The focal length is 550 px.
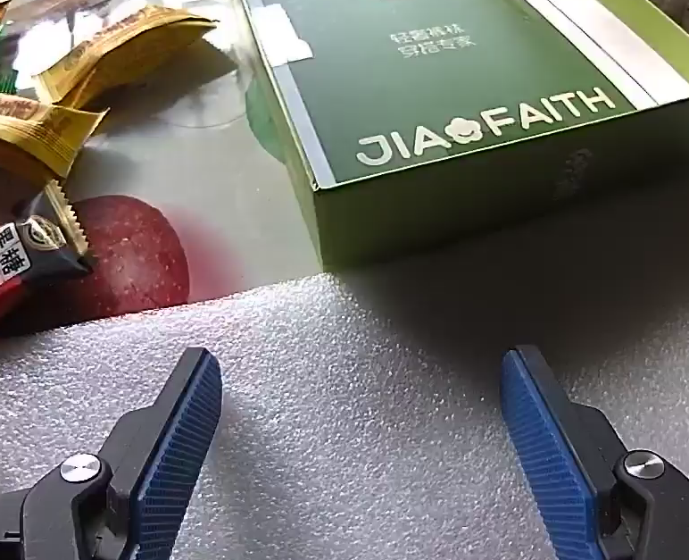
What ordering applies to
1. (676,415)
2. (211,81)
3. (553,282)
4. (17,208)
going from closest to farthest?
(676,415) → (553,282) → (17,208) → (211,81)

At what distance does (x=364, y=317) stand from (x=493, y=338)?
0.03m

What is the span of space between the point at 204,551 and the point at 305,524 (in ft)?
0.07

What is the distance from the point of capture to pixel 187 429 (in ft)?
0.32

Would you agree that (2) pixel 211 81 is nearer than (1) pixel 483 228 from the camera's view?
No

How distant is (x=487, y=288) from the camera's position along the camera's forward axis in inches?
5.46

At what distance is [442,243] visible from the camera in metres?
0.15

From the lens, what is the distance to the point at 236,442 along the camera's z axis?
0.12m

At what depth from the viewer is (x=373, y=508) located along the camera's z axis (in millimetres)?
110

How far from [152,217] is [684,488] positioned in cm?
15.4

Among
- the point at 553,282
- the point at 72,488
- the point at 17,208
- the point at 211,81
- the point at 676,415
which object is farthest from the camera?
the point at 211,81

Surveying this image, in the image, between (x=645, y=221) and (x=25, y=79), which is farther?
(x=25, y=79)

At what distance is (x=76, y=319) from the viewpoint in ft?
0.47

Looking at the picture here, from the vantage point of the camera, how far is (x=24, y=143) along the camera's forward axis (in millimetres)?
157

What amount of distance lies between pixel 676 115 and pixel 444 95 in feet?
0.27

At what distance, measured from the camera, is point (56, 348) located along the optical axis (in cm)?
13.2

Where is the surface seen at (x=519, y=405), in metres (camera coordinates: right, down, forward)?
(0.035, 0.026, 0.104)

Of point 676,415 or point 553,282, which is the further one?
point 553,282

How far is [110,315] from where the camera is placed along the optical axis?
0.469 ft

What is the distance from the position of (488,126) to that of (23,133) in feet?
0.52

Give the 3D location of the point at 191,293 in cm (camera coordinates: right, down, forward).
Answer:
(-4.2, 0.4, 14.7)

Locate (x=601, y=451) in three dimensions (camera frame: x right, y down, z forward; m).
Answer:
(0.041, 0.029, 0.079)

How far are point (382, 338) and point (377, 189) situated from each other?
36mm
